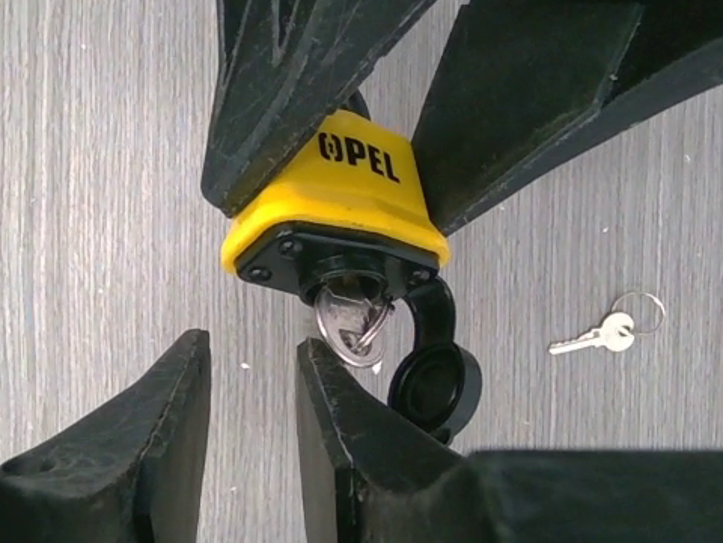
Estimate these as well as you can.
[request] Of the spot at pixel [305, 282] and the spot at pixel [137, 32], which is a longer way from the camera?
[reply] It would be the spot at pixel [137, 32].
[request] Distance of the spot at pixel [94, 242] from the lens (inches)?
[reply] Looks like 11.7 in.
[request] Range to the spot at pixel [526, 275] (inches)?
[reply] Roughly 13.2 in.
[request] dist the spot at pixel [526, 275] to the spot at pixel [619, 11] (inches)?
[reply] It comes to 8.6 in.
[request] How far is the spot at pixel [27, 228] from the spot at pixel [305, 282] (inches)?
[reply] I get 8.4 in.
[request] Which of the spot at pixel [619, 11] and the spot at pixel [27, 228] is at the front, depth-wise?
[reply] The spot at pixel [619, 11] is nearer.
